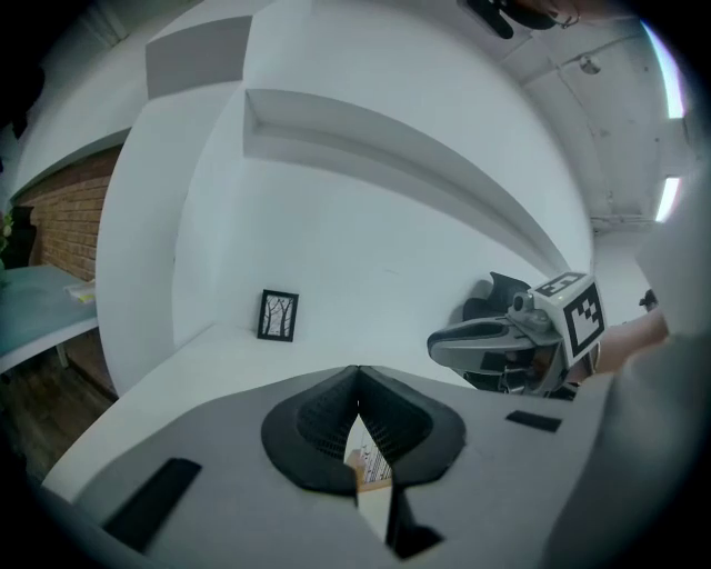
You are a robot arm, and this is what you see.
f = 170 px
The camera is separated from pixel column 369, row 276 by 57.3cm.
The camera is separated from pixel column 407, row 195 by 57.2cm.
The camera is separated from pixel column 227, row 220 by 43.5cm.
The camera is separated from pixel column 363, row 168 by 52.0cm.
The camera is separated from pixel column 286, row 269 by 50.2cm.
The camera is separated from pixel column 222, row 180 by 35.7cm.
